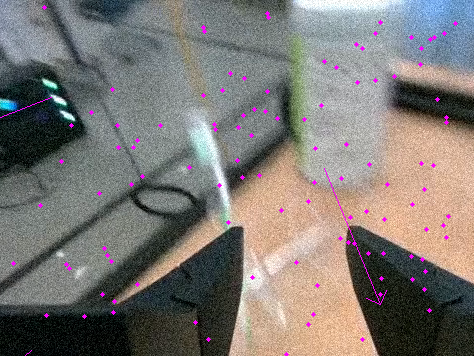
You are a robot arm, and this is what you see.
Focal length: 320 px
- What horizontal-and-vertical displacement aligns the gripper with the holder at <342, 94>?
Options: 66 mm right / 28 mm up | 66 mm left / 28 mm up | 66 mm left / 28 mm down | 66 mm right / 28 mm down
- 66 mm right / 28 mm up
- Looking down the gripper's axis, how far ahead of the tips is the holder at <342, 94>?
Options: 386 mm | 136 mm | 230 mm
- 230 mm
